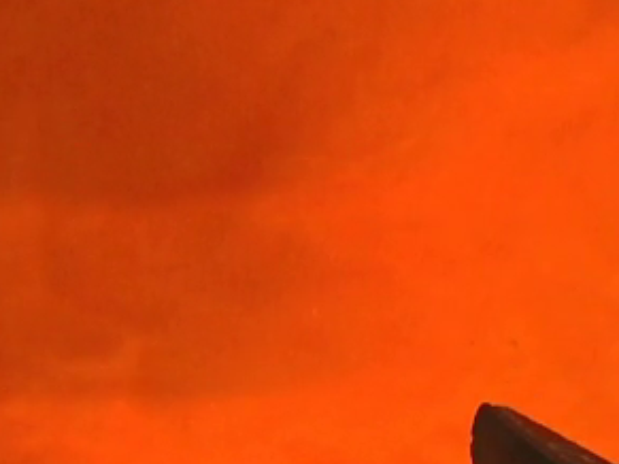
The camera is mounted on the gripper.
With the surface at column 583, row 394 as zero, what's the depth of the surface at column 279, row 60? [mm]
-54 millimetres
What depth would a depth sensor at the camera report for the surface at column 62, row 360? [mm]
219 millimetres
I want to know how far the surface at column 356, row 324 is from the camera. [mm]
235 millimetres
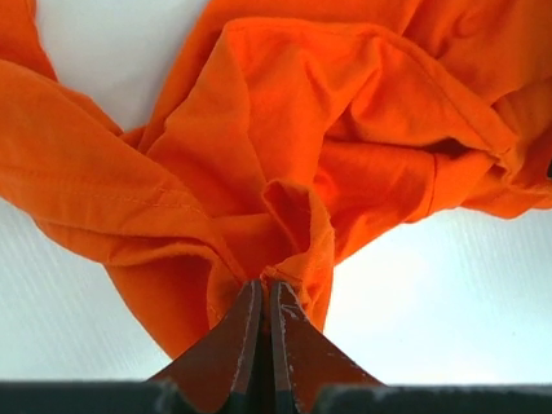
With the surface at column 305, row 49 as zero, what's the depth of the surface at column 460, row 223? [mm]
56 millimetres
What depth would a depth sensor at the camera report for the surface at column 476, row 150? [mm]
255 millimetres
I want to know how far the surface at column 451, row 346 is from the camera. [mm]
324 millimetres
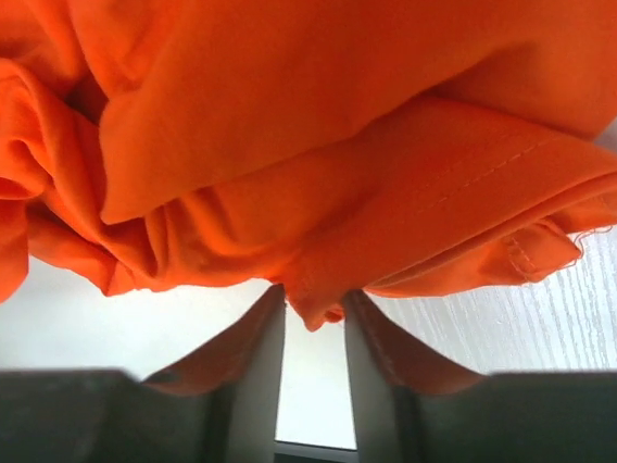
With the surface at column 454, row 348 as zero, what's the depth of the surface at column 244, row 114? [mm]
-80 millimetres
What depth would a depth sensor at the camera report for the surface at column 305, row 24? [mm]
104 millimetres
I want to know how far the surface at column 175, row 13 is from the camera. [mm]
111 millimetres
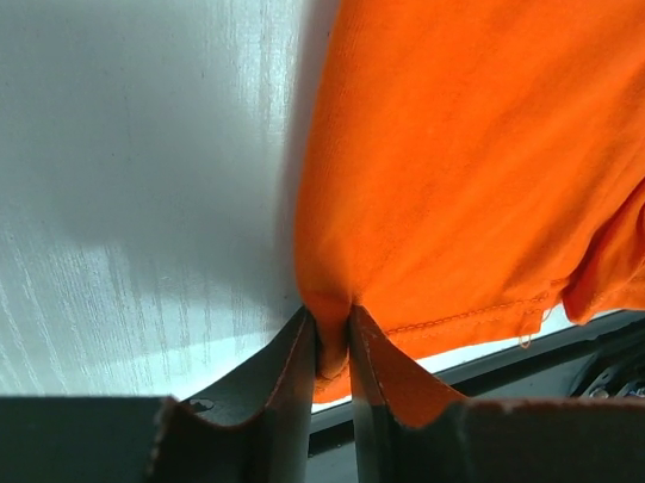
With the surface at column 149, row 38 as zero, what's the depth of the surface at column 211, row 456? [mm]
-37 millimetres
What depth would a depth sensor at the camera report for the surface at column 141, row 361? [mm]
127 millimetres
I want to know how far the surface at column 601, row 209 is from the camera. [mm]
174 millimetres
